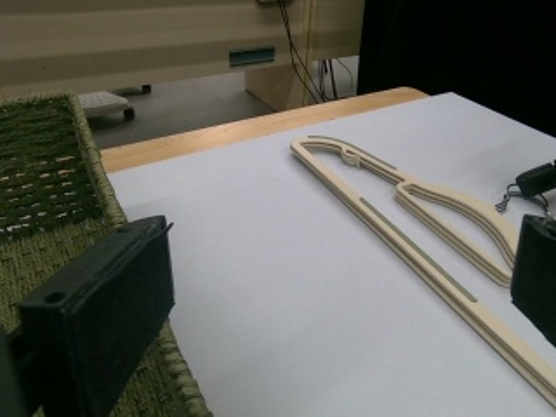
(1) is point 555,364 nearer to camera compared to point 21,28
A: Yes B: No
Solution: A: Yes
(2) Work out how far point 195,47 is from point 555,364.
A: 76.1 centimeters B: 147.6 centimeters
Solution: B: 147.6 centimeters
(3) In terms of distance to the camera, which is greater: point 483,84 or point 195,47?
A: point 195,47 B: point 483,84
Solution: A: point 195,47
(4) Determine whether point 297,77 or point 330,362 is closer to the camera.
A: point 330,362 B: point 297,77
Solution: A: point 330,362
